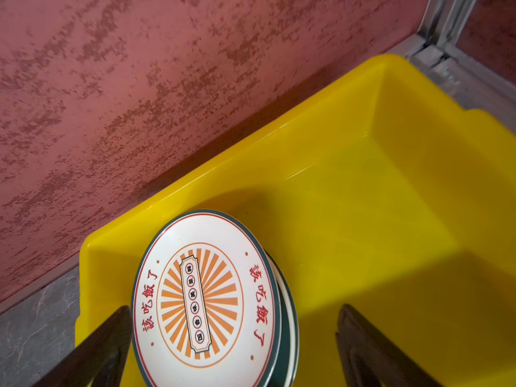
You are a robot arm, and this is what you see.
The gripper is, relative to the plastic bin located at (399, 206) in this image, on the left.
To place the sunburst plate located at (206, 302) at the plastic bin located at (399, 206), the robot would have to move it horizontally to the right in the image.
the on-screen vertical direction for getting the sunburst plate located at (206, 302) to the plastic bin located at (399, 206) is up
